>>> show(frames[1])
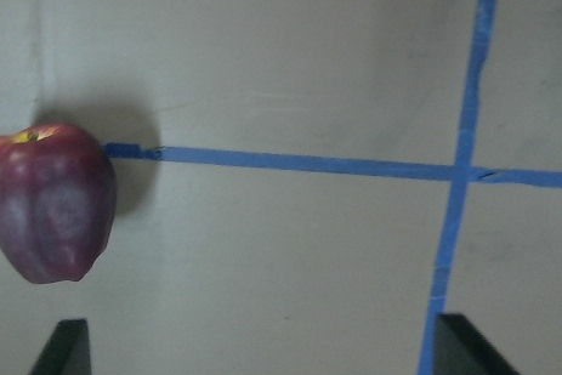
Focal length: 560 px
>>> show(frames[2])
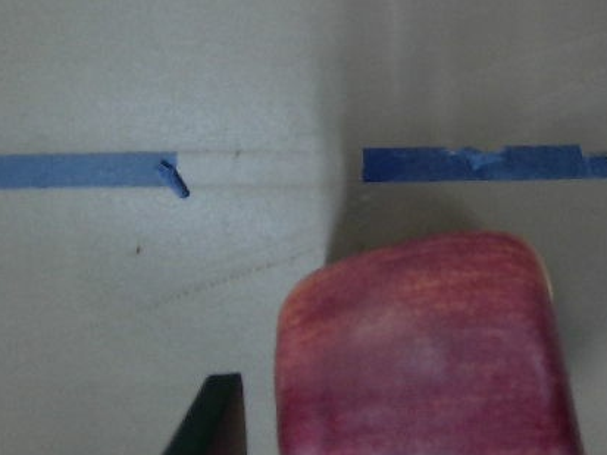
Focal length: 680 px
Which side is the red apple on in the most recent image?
Right.
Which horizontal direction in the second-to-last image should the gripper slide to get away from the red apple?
Right.
